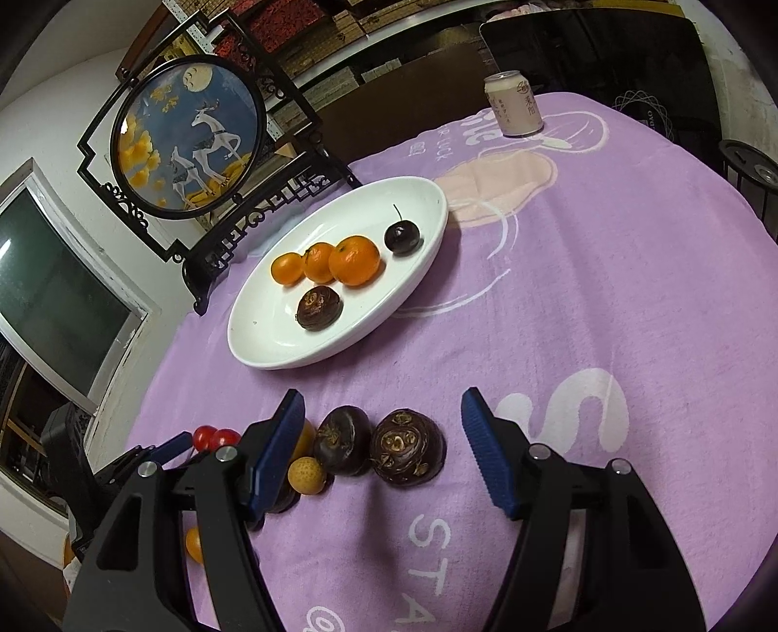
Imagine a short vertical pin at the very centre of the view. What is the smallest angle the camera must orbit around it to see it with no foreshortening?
40°
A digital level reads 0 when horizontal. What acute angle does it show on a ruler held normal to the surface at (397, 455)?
79°
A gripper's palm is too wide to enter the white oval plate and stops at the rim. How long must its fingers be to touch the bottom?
0.031 metres
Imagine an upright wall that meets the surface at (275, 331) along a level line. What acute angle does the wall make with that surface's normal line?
9°
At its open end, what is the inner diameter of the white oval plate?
0.247 metres
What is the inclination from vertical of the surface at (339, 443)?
79°
